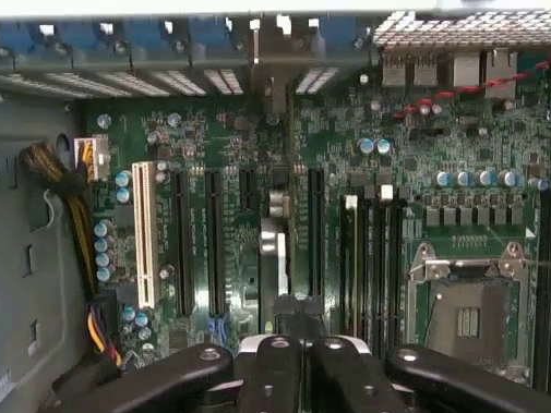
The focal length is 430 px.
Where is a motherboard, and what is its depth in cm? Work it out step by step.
Pixel: (418, 178)
Opposite edges: (96, 235), (539, 216)
Span in the image = √((539 − 96)² + (235 − 216)²) = 443 px
Physical span ≈ 27.1 cm
Distance from the camera = focal length × physical span ÷ span in the image = 430 × 27.1 ÷ 443 = 26.3 cm
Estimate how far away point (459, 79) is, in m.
0.229
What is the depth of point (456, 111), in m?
0.258
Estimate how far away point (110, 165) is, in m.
0.257
